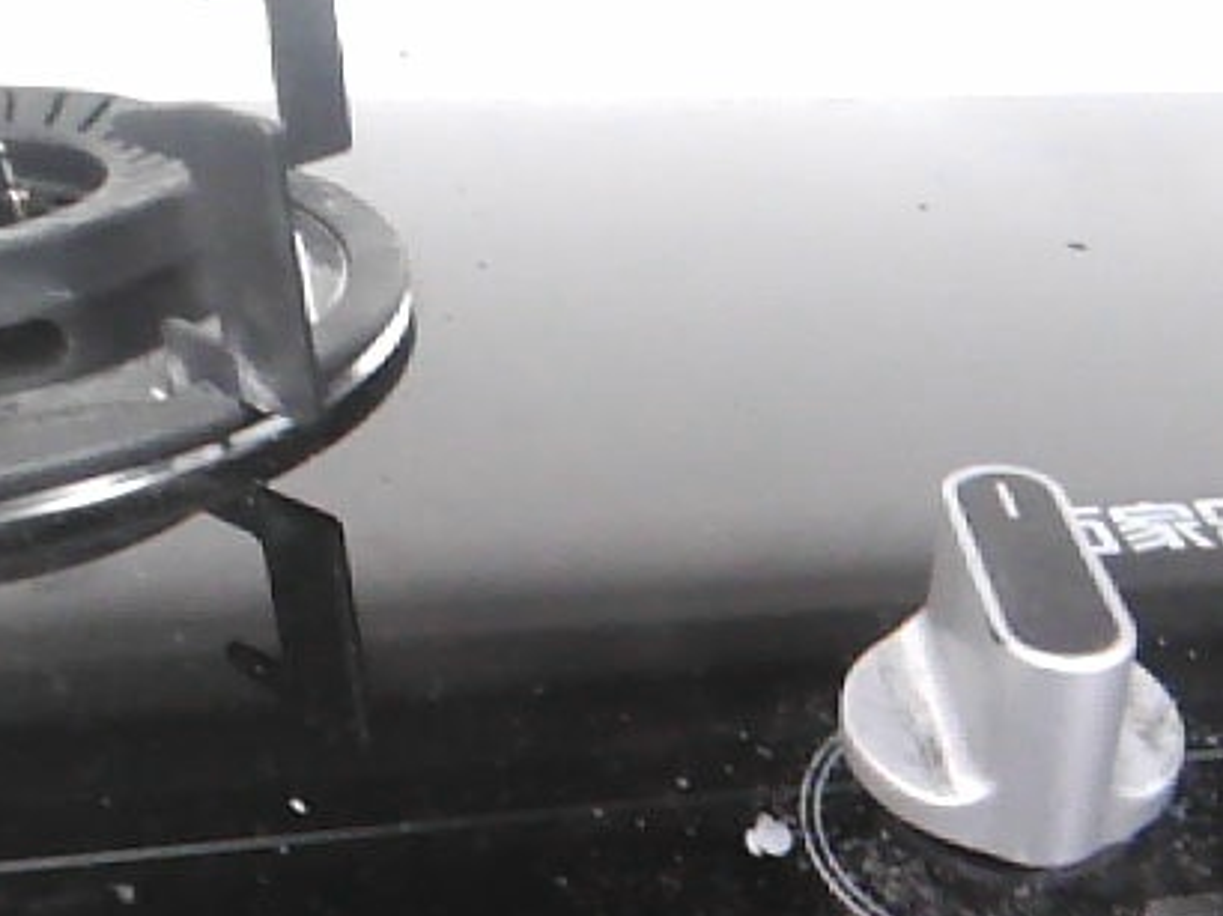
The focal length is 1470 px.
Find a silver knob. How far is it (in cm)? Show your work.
Pixel: (1003, 720)
Edges: (955, 842), (1095, 562)
Size in the image = sqrt((1095 - 955)^2 + (842 - 562)^2) = 313 px
Real size ≈ 3.6 cm
Depth = focal length * real size / size in the image = 1470 * 3.6 / 313 = 16.9 cm
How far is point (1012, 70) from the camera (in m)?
0.59
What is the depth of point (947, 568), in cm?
18.0
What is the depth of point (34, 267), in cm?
27.5
